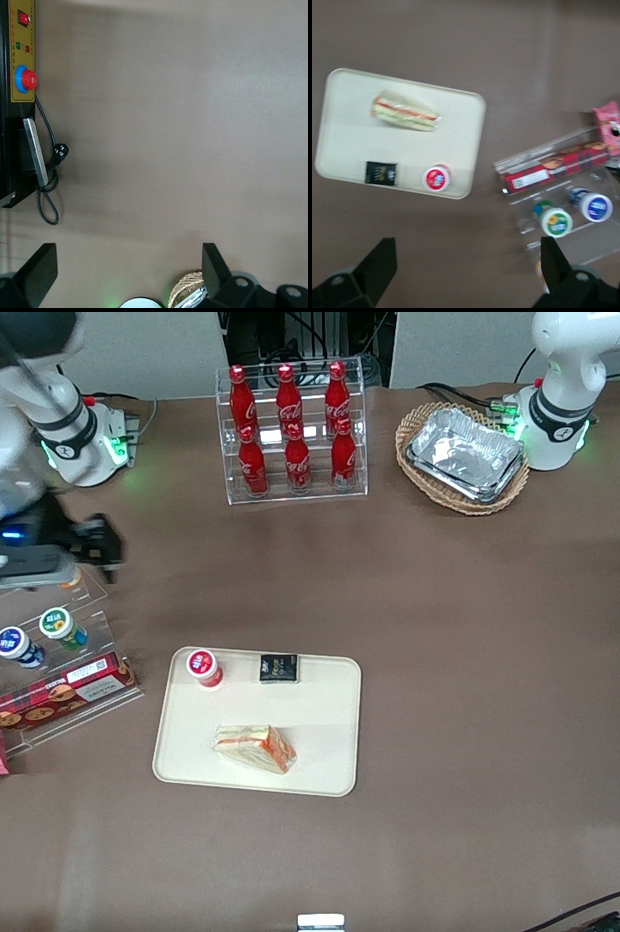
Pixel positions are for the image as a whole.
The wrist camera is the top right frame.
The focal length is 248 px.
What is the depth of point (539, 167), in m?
0.519
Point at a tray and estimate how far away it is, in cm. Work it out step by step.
Position in the image: (349, 109)
Opposite edges: (321, 120), (478, 147)
Size in the image = sqrt((478 - 321)**2 + (147 - 120)**2) = 159 px
Real size ~ 38.6 cm
Depth = focal length * real size / size in the image = 248 * 38.6 / 159 = 60.2 cm
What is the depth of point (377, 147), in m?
0.605
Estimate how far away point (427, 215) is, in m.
0.621
